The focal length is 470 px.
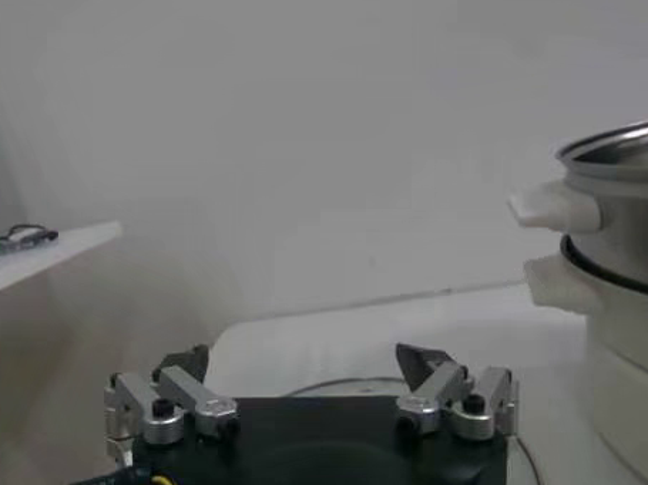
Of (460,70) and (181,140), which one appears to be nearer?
(460,70)

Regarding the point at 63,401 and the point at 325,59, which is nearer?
the point at 325,59

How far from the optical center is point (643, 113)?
636 mm

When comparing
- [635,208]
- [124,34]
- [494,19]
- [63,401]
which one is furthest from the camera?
[63,401]

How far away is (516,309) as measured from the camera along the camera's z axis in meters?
0.623

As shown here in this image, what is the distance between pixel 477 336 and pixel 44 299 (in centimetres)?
71.9

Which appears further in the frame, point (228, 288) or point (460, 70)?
point (228, 288)

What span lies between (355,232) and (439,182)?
0.139m

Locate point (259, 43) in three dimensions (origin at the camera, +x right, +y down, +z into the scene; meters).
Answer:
(-0.092, -0.284, 0.660)

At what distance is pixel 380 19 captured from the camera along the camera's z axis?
0.638 m

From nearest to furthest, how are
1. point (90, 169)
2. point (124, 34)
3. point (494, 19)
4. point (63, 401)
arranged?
point (494, 19), point (124, 34), point (90, 169), point (63, 401)

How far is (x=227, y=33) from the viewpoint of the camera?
66.1cm

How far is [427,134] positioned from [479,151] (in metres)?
0.074

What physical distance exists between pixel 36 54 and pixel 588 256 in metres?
0.791

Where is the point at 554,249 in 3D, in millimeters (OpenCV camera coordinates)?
(324, 10, 693)

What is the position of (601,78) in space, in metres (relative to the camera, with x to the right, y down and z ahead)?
(0.354, -0.210, 0.631)

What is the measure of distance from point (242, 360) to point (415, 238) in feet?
1.004

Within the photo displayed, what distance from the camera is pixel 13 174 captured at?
744 mm

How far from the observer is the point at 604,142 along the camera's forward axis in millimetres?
417

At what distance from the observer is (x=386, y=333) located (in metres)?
0.625

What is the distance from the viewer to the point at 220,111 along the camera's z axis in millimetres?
688

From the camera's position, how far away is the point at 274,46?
65.9 cm

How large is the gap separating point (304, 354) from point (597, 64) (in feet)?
1.728
